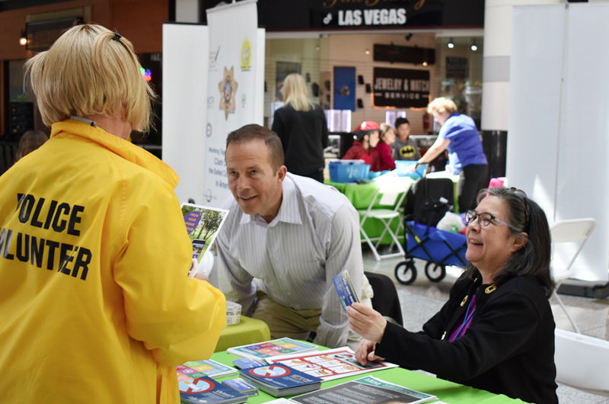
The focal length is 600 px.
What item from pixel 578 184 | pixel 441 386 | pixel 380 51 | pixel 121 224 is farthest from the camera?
pixel 380 51

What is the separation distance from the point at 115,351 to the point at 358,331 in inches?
31.4

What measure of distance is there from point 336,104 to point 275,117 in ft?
22.3

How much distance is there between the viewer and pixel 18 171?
1.32m

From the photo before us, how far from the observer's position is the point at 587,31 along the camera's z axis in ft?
17.3

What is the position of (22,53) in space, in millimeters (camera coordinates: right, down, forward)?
(-6696, -3515, 14219)

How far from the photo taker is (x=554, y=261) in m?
5.55

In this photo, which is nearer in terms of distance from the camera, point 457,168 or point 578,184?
point 578,184

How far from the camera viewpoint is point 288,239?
2.65 m

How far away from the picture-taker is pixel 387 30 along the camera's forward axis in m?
9.83

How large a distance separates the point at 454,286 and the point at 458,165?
16.1 feet

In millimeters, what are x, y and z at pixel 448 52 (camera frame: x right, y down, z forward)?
(2928, -3036, 12156)

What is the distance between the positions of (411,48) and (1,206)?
12789 millimetres

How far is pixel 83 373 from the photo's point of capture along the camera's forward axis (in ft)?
3.98

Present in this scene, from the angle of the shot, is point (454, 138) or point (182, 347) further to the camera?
point (454, 138)

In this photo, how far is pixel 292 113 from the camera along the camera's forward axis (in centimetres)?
599

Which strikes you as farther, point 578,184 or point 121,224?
point 578,184

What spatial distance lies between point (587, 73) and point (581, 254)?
1.66 metres

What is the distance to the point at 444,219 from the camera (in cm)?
575

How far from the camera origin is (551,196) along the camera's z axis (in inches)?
219

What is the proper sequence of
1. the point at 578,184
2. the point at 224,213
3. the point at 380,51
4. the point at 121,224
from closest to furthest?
the point at 121,224 < the point at 224,213 < the point at 578,184 < the point at 380,51

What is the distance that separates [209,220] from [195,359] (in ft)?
2.60

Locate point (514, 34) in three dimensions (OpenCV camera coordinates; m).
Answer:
(1.91, -1.52, 5.46)
